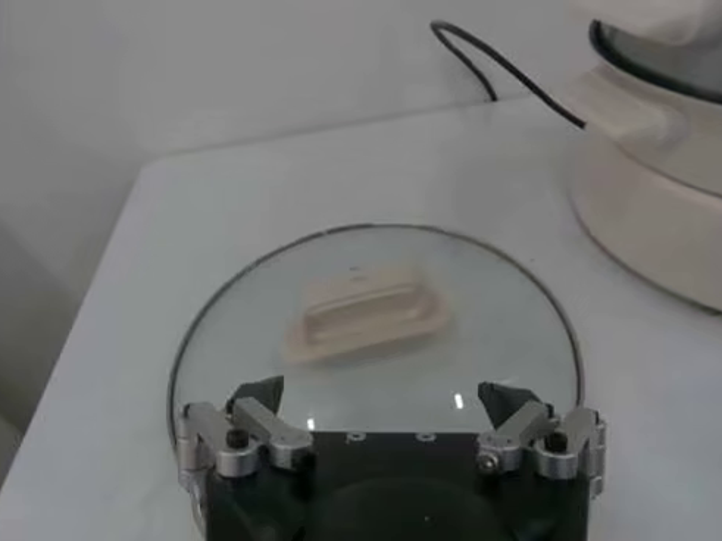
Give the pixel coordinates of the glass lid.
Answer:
(377, 331)

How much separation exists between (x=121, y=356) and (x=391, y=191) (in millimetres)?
290

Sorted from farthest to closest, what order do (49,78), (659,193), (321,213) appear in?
(49,78) → (321,213) → (659,193)

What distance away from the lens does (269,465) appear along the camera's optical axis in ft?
0.503

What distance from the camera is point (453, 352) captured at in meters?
0.335

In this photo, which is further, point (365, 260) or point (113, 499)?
point (365, 260)

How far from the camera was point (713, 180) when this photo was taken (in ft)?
0.960

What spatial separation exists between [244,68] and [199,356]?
358mm

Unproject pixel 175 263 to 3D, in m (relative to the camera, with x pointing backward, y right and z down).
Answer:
(-0.453, -0.174, -0.006)

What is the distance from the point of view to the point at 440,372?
325mm

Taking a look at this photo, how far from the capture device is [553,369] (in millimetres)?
316

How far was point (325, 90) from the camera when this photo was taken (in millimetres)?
585

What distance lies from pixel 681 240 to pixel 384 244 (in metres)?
0.219

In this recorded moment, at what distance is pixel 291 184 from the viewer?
52.6cm

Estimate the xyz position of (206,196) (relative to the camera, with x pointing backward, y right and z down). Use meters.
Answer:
(-0.530, -0.170, -0.081)

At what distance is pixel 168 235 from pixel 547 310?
36.2cm

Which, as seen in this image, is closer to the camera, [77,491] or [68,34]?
[77,491]

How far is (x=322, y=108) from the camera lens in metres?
0.599
